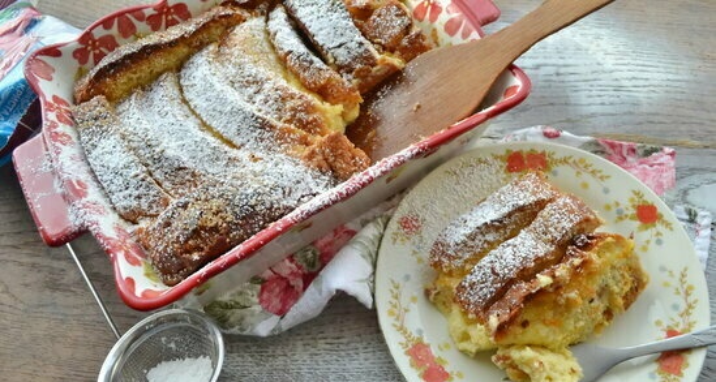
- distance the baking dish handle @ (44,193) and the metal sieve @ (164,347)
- That's roughly 0.120 m.
